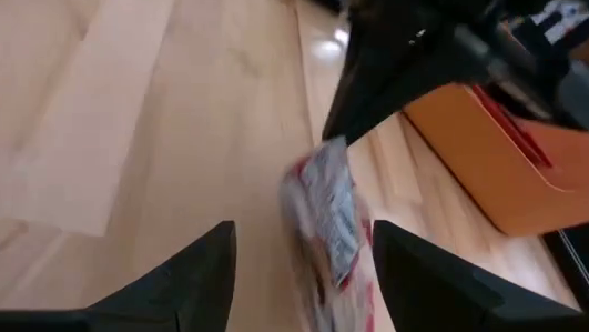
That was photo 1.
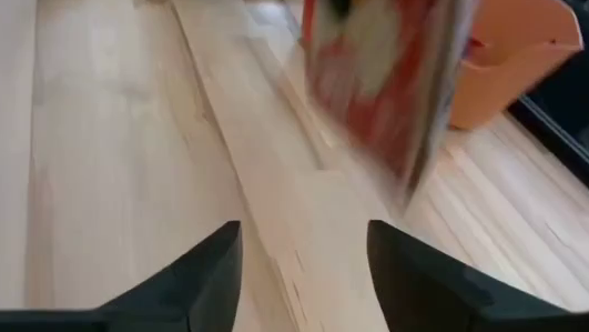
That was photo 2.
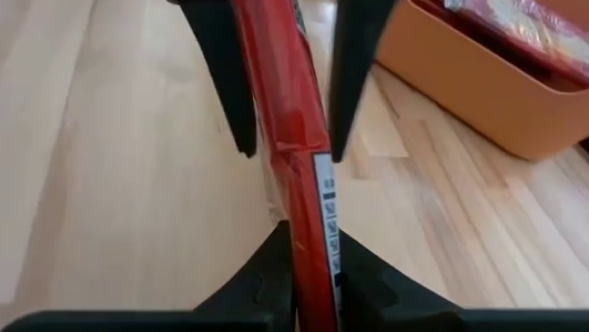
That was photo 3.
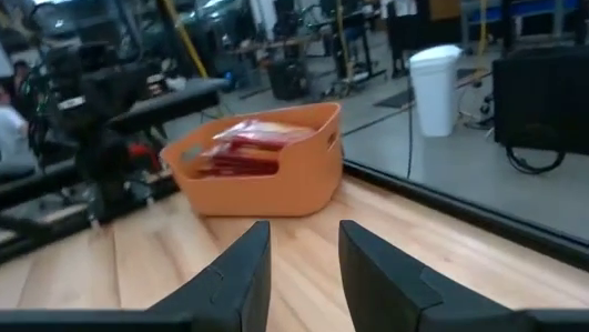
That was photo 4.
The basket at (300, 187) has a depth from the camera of 49.1 cm.
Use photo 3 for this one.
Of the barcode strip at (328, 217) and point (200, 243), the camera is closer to the barcode strip at (328, 217).
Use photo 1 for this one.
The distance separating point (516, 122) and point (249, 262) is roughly 37.9 cm.
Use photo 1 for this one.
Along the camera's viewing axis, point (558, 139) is 48.5 cm out.
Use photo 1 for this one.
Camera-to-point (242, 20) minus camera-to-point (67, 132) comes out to 17.6 cm.
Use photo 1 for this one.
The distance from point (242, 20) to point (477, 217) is 33.6 cm.
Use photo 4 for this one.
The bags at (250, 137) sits 56.4 cm from the camera.
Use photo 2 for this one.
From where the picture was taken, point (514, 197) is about 36.6 cm away.
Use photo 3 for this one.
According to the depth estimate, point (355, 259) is 7.9 cm from the camera.
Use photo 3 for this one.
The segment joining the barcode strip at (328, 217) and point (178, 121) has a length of 21.4 cm.
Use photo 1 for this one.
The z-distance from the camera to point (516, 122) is 43.2 cm.
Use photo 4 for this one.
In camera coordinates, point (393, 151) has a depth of 270.5 cm.
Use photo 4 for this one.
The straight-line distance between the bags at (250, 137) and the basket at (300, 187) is 13.0 cm.
